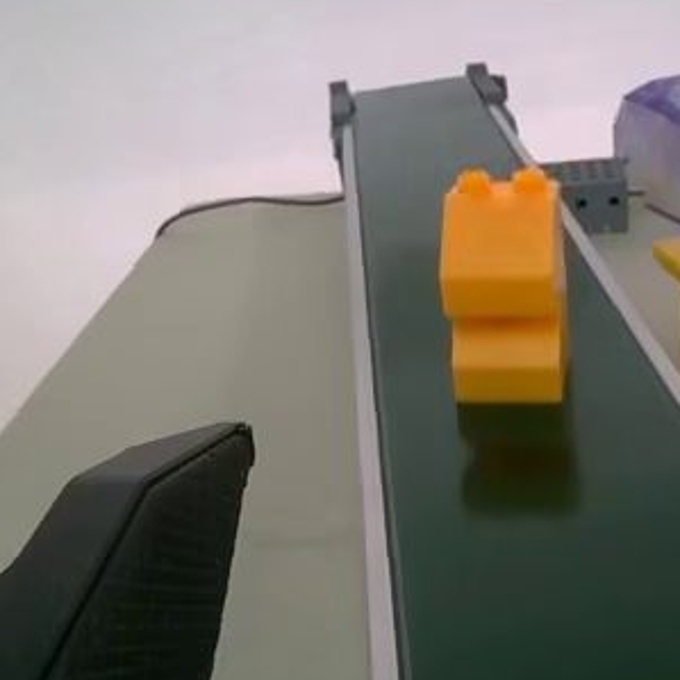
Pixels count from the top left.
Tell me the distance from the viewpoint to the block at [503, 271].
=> 235 mm.
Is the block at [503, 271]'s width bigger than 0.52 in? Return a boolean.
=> True
